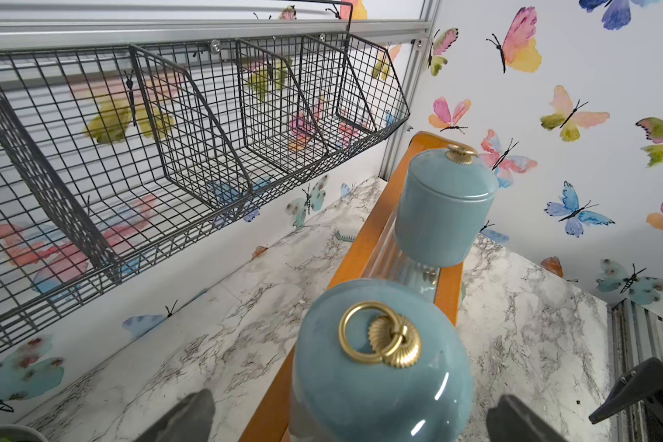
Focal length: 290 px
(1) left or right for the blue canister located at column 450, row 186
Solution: right
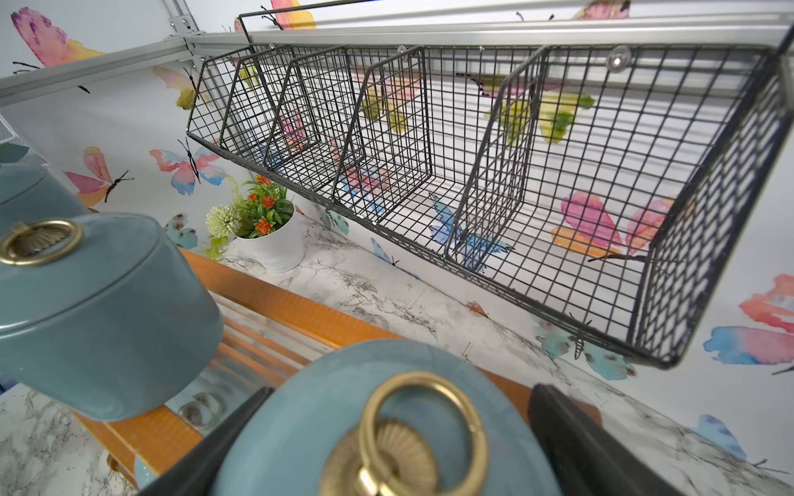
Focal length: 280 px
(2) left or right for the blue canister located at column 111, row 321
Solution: left
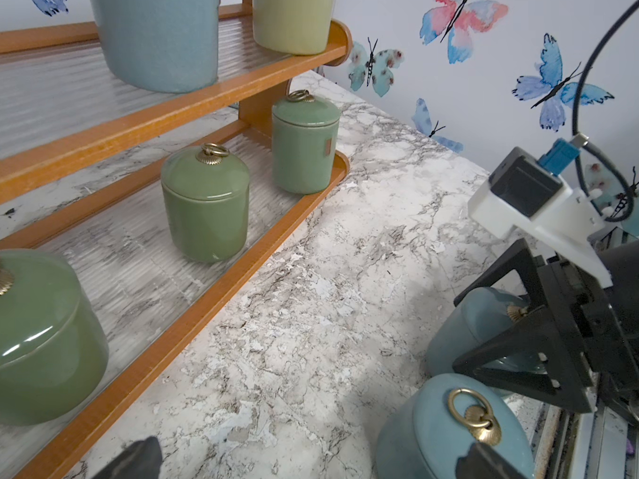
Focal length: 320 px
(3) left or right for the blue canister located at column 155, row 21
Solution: left
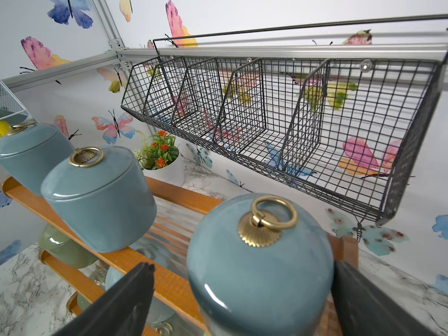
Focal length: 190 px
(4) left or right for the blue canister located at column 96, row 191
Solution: left
